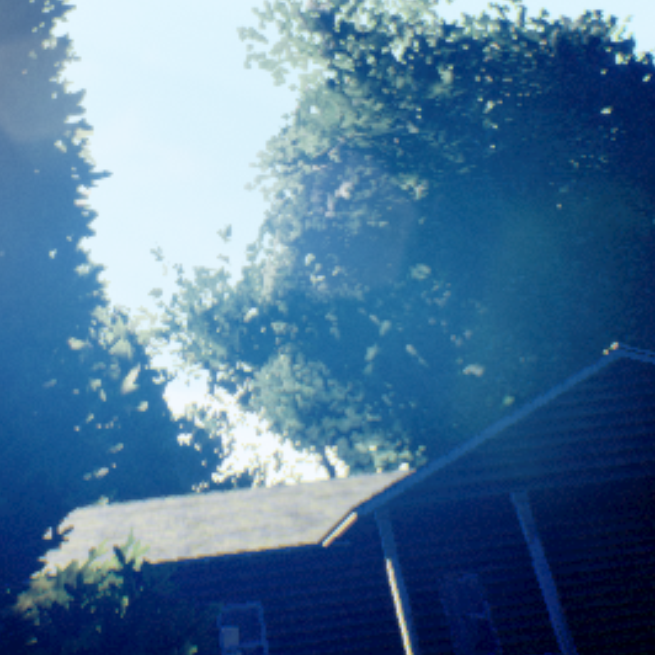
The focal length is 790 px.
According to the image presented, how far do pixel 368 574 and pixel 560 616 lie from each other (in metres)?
5.52

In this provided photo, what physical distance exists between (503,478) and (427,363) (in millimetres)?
14079

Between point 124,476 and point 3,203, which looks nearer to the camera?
point 3,203

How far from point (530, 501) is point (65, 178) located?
1221cm

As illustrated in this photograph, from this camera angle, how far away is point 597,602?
68.3 feet

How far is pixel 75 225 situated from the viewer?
984cm

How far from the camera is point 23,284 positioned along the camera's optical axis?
8559 millimetres

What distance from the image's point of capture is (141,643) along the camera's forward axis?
297 inches

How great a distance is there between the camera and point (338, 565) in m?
20.1

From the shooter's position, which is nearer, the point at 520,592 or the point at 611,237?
the point at 520,592

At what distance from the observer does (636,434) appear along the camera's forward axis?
55.3ft

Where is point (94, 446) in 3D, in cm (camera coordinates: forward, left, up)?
(934, 274, -135)

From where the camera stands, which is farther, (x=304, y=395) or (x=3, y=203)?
(x=304, y=395)

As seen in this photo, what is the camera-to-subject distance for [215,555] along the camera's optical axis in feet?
60.6

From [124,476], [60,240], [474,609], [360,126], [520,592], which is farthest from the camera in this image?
[124,476]

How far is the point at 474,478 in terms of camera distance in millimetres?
16072

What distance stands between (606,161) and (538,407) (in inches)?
882

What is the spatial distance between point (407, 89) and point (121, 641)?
2848cm

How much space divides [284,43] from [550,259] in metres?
13.9

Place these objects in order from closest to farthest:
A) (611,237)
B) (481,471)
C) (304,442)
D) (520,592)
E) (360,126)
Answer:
(481,471), (520,592), (360,126), (611,237), (304,442)

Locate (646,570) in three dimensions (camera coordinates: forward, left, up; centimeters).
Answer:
(2124, -680, -503)

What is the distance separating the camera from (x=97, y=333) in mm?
73669

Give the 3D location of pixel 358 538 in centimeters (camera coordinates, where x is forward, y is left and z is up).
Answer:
(1968, -45, -446)
